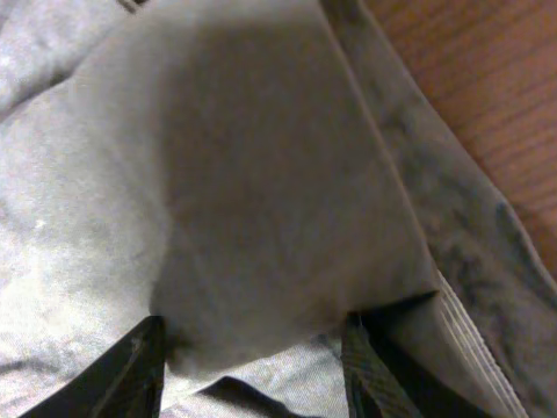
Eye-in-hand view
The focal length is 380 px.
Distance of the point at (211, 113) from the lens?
About 9.3 centimeters from the camera.
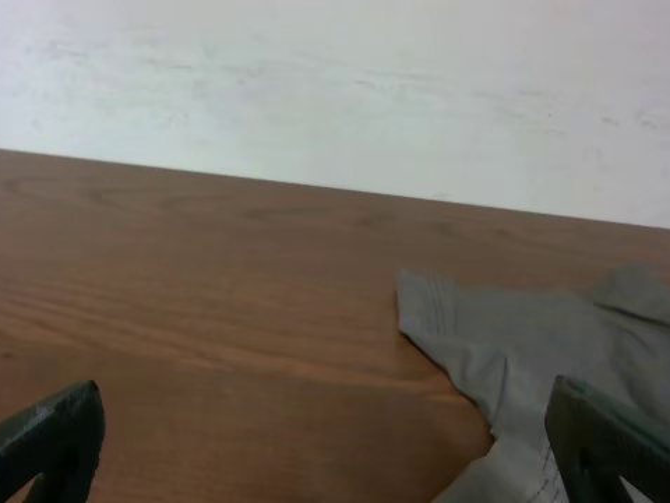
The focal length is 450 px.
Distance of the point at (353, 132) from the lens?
About 56.3 centimeters from the camera.
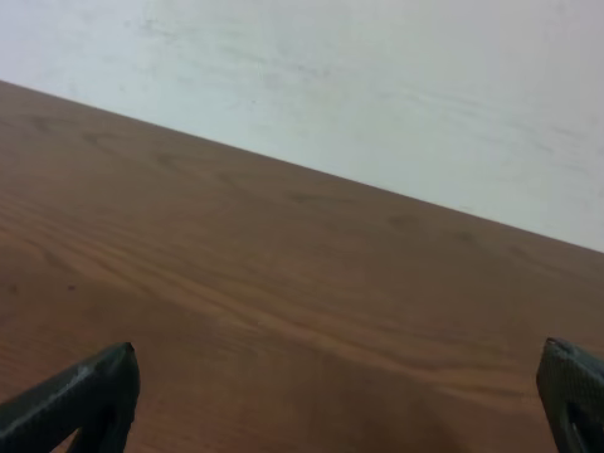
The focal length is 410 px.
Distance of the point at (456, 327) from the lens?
About 36.9 centimeters from the camera.
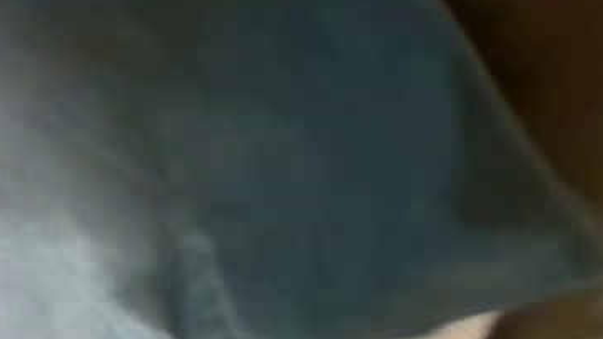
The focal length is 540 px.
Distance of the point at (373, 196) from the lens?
About 7.5 centimeters from the camera.
